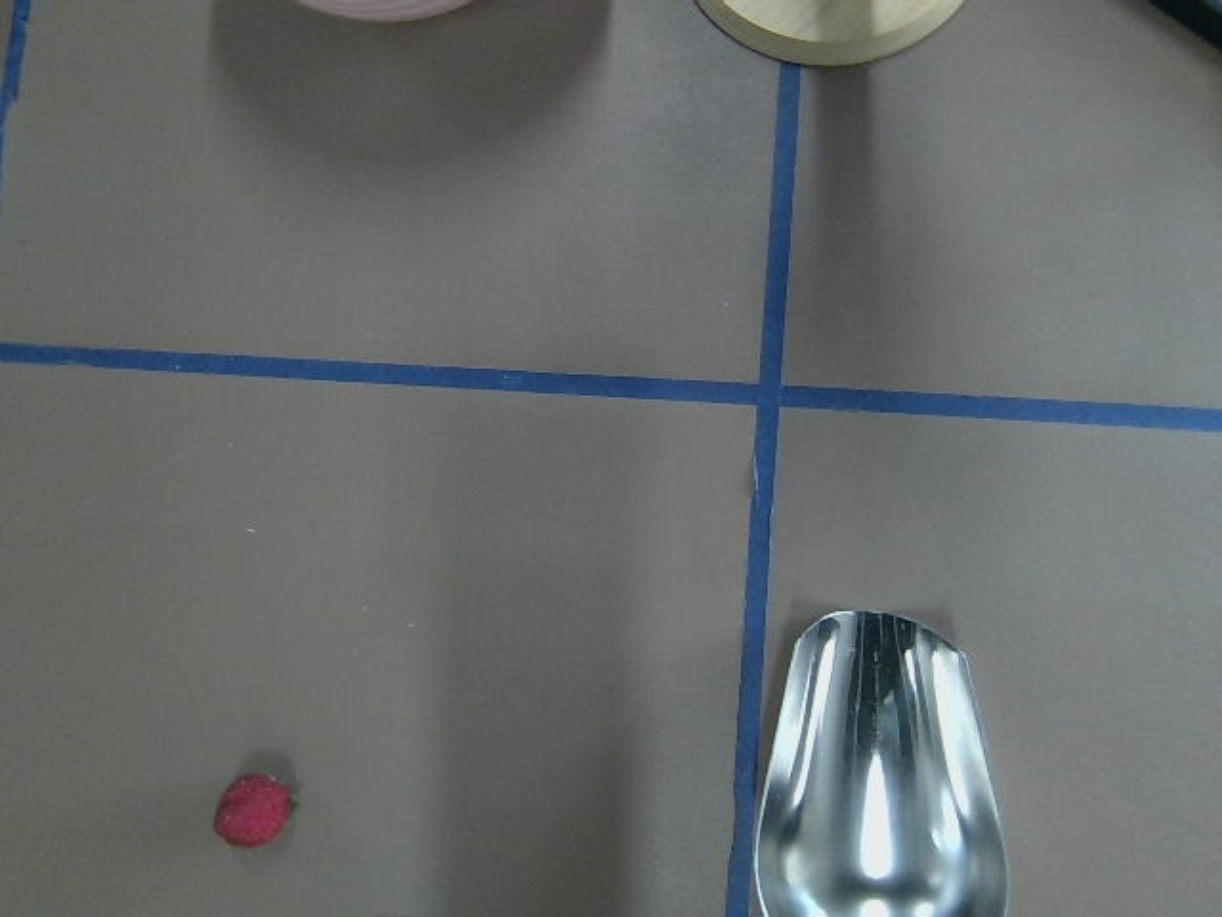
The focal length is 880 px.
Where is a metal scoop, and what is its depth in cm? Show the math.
Pixel: (881, 826)
Edges: (770, 764), (986, 764)
Span in the image = 986 - 770 = 216 px
True span ≈ 8.8 cm
Distance from the camera = focal length × true span / span in the image = 880 × 8.8 / 216 = 35.9 cm
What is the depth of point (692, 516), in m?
0.402
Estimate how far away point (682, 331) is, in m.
0.409
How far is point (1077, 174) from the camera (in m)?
0.396
